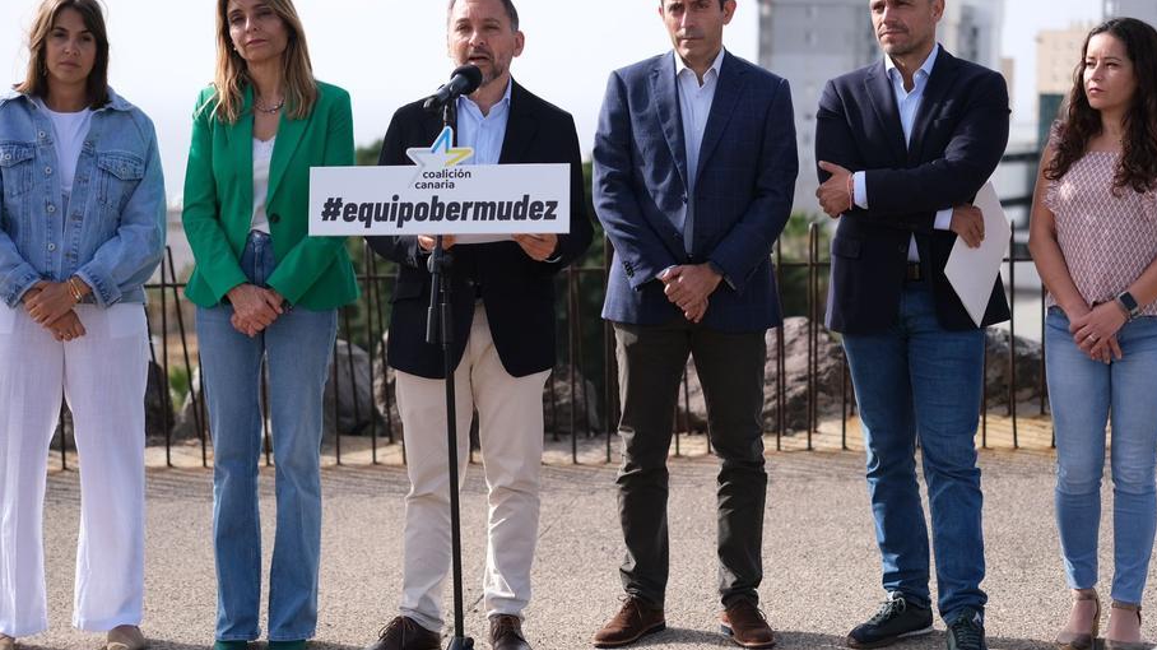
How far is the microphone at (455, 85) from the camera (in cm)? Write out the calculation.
Edge pixels: (423, 103), (482, 74)
Physical span parallel to the image plane ≈ 20.0 cm
Span in pixels = √((482 − 423)² + (103 − 74)²) = 66 px
Focal length ≈ 1570 px
Distance from the camera = focal length × physical span ÷ span in pixels = 1570 × 20.0 ÷ 66 = 475.8 cm
